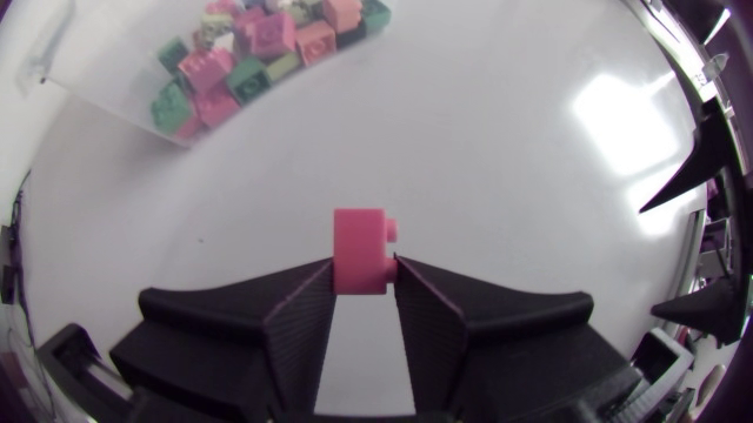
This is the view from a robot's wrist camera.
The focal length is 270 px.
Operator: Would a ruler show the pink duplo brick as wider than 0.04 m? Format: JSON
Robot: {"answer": false}
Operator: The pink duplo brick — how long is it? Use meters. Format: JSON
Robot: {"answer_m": 0.032}
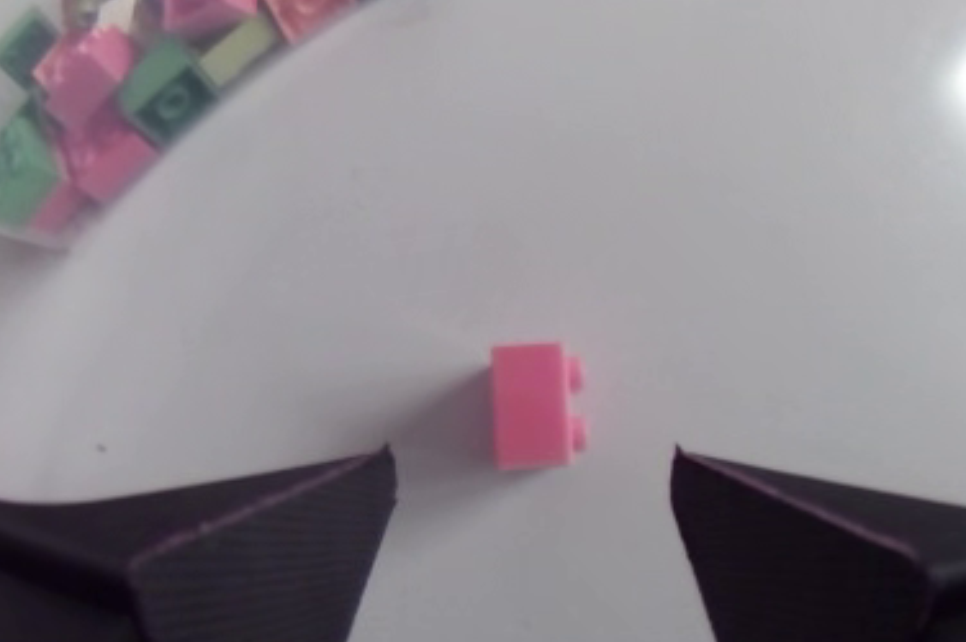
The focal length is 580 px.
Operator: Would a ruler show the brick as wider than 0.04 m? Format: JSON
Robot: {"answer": false}
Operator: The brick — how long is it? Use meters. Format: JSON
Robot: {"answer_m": 0.032}
